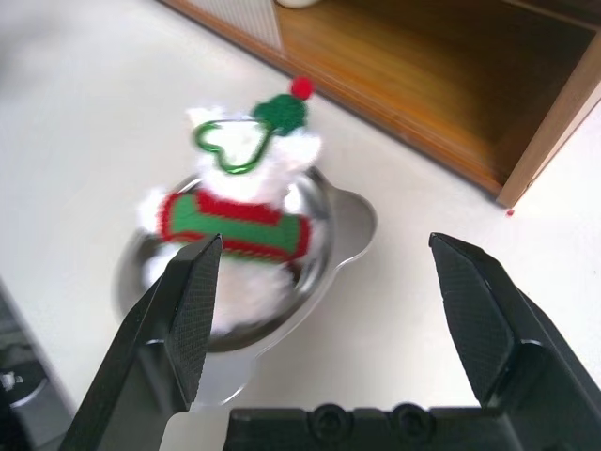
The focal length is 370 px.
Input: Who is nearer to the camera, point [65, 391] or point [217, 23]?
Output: point [65, 391]
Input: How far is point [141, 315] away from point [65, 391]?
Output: 23.2 centimetres
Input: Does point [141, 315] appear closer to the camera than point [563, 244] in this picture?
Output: yes
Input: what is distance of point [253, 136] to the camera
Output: 19.2 centimetres
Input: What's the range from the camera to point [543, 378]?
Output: 6.6 centimetres
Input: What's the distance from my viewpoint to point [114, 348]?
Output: 6.7 centimetres
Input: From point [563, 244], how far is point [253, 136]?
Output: 18.9 centimetres
